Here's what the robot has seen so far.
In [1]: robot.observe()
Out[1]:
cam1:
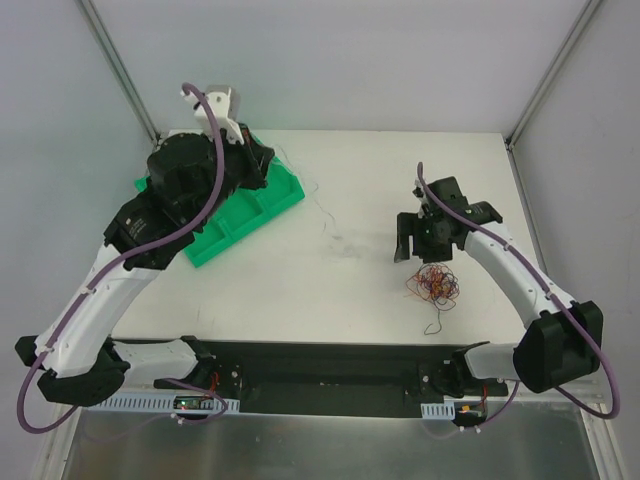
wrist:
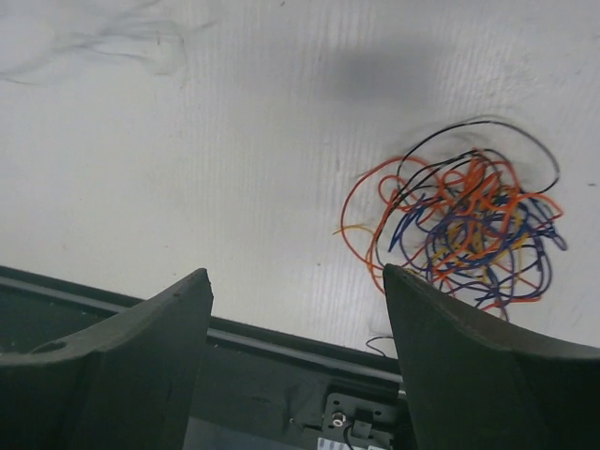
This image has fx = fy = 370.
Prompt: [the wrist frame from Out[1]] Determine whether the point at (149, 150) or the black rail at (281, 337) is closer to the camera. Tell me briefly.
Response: I'd say the point at (149, 150).

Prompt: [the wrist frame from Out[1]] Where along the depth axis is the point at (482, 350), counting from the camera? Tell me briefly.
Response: The point at (482, 350) sits about 7.1 centimetres away.

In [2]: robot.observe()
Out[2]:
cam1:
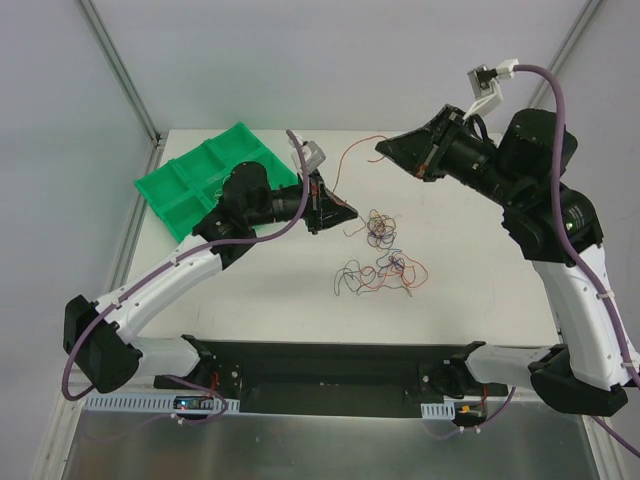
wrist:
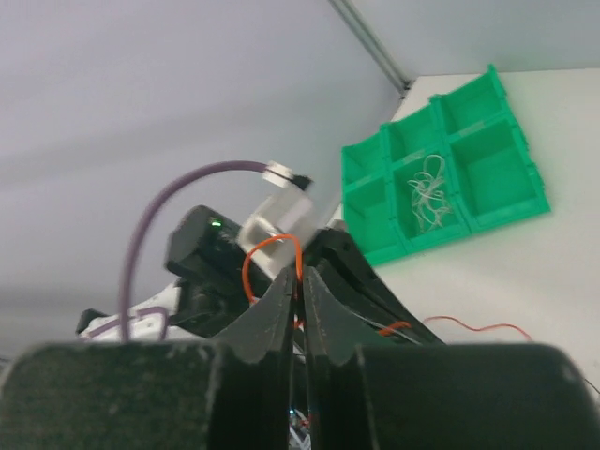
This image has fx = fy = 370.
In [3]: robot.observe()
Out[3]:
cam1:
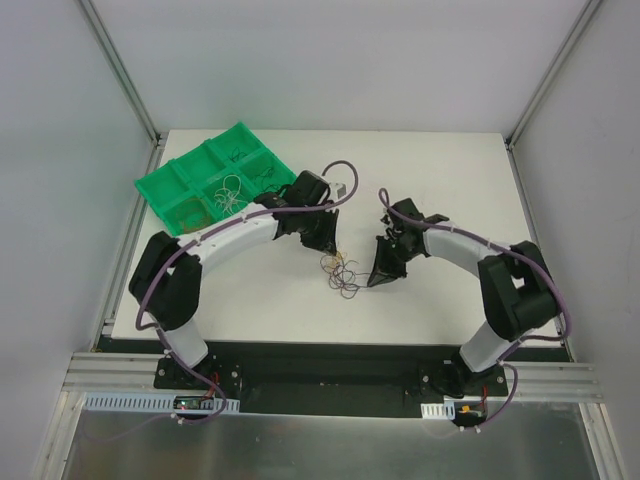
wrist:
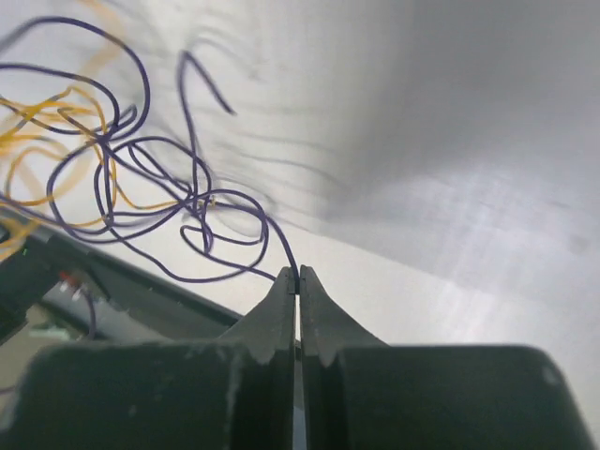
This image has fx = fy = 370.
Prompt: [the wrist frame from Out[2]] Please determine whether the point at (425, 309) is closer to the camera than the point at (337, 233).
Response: No.

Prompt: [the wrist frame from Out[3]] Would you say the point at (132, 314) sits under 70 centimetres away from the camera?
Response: Yes.

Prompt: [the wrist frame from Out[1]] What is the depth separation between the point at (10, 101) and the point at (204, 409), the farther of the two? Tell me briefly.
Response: Roughly 13.6 centimetres farther from the camera.

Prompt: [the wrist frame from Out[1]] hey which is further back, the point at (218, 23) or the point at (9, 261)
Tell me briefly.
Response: It would be the point at (9, 261).

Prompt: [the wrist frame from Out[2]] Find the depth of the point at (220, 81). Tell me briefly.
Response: 75.9 centimetres from the camera.

